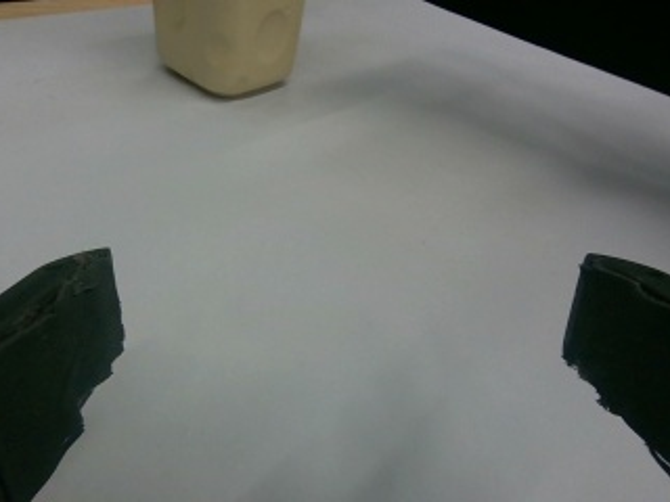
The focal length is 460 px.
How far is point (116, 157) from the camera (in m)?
0.24
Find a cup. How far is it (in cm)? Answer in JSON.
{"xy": [229, 42], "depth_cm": 28.2}
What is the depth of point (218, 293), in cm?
18.7
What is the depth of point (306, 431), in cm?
15.1
